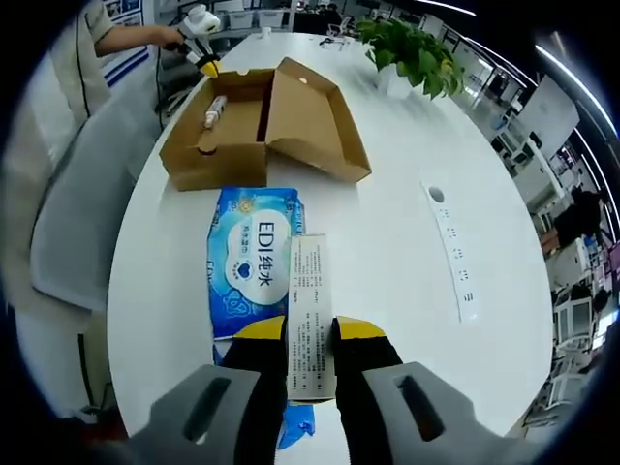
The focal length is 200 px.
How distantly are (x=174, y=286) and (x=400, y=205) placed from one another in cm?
37.2

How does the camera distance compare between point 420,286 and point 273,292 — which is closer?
point 273,292

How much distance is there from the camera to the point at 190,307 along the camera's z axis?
0.21 m

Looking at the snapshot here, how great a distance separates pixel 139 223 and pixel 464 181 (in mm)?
702

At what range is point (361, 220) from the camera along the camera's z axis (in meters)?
0.30

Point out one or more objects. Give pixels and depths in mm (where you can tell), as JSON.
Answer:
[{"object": "soft blue wipes pack", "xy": [251, 257], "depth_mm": 220}, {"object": "box", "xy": [219, 131], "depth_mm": 356}, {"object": "potted plant", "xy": [417, 48]}, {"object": "grey chair", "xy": [82, 223]}, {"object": "person", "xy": [87, 48]}, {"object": "white socket strip", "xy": [454, 252], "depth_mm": 302}]

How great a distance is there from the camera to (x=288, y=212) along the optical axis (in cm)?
24.6

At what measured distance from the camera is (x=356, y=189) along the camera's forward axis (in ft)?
1.08

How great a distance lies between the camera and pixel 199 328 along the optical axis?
7.98 inches

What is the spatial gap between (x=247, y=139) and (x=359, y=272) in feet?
1.01

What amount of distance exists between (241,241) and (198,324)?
0.12m

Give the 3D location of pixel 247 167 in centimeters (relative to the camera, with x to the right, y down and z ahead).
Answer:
(-8.6, -8.4, 26.0)

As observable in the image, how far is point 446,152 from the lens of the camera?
17.58 inches

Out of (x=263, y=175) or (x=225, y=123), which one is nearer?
(x=263, y=175)

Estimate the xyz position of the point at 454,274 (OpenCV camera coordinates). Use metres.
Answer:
(0.248, 0.079, 0.282)

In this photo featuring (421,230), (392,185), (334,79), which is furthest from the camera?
(334,79)

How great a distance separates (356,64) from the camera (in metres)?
0.70

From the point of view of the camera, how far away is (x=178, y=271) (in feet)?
0.76
